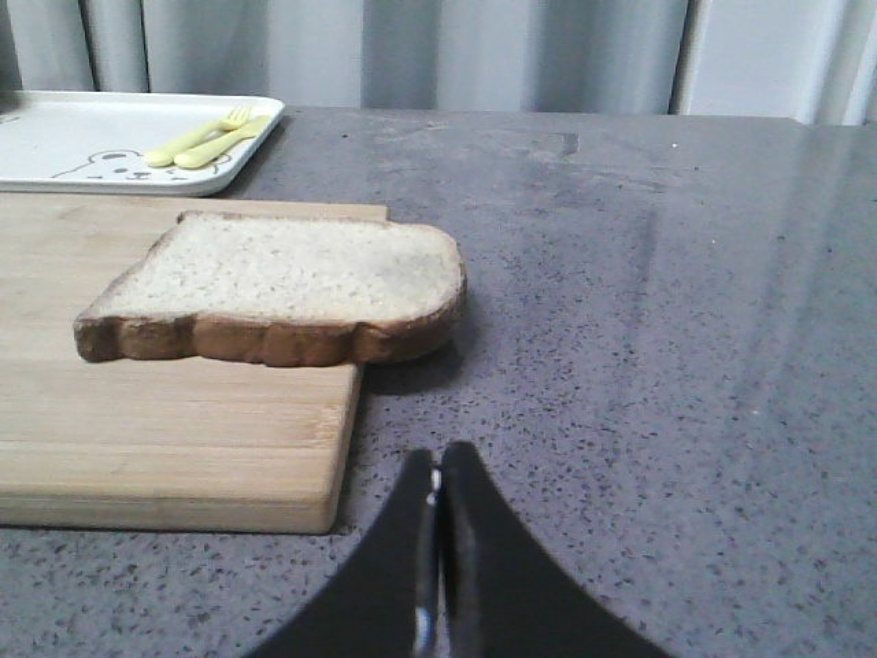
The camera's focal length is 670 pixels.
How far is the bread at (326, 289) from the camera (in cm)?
26.5
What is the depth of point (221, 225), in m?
0.325
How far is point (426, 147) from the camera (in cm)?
58.9
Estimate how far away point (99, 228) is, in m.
0.363
